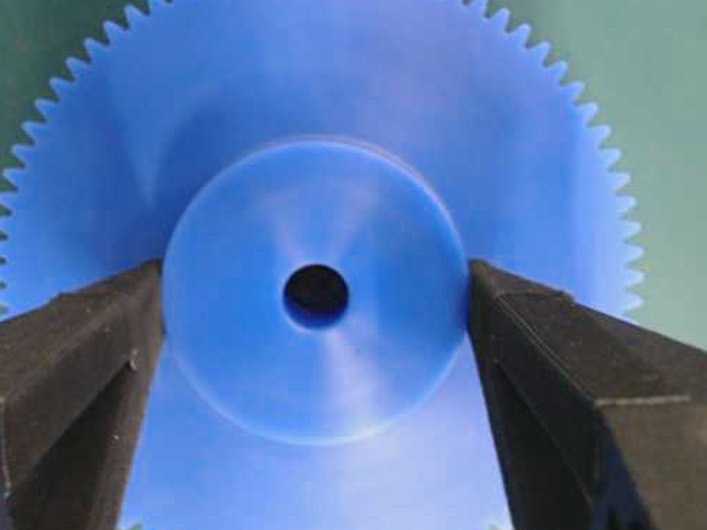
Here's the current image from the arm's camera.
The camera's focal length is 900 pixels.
nearer item, the surface at (21, 16) vs the surface at (88, 448): the surface at (88, 448)
true distance the surface at (549, 486) to the surface at (24, 332): 0.076 meters
camera range to the surface at (549, 486): 0.131 meters
